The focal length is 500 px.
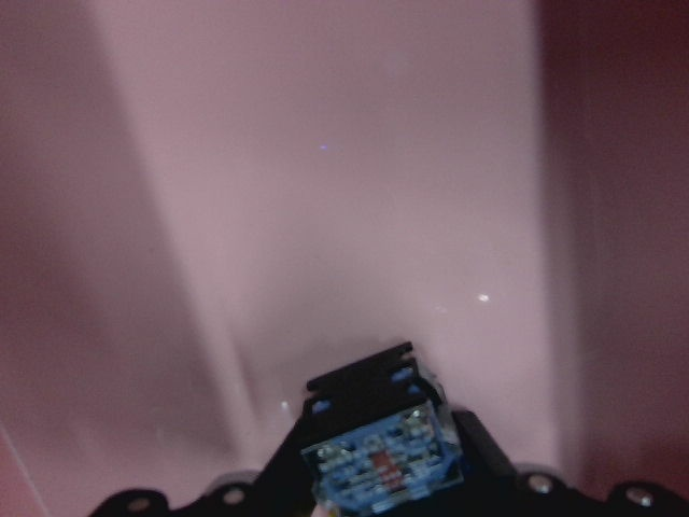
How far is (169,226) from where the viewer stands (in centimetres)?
12.1

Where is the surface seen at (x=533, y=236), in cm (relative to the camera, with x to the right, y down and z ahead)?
(4.8, -0.6, 12.9)

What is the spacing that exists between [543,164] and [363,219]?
0.152 feet

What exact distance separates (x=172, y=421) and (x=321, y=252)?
64 mm

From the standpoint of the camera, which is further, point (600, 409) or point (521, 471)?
point (600, 409)

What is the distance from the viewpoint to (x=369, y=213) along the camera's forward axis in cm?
12.4

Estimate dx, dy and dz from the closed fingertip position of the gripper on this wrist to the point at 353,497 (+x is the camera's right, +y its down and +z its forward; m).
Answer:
(-0.010, -0.004, -0.048)

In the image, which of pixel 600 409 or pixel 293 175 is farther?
pixel 600 409

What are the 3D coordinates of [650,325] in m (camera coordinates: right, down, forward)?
(0.086, 0.018, 0.140)

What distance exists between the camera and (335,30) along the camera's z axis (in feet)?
0.360

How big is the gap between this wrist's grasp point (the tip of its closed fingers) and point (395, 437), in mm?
54

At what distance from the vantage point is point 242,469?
0.479 ft

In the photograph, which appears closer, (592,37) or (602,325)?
(592,37)

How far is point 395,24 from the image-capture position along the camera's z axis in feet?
0.362

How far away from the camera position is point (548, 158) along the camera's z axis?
4.83 inches

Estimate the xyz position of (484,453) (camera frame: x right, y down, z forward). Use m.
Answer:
(0.035, 0.049, 0.127)

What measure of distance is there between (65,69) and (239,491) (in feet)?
0.329

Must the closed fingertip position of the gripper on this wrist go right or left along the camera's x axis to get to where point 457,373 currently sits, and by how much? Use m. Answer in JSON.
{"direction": "right", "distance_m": 0.019}

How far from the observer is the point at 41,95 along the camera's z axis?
11.0 centimetres

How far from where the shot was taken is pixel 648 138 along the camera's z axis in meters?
0.123

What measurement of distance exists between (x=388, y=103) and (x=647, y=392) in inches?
4.51

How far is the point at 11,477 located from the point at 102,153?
9.8 cm

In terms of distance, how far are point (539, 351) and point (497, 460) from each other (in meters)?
0.034

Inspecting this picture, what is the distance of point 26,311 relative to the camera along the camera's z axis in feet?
0.411
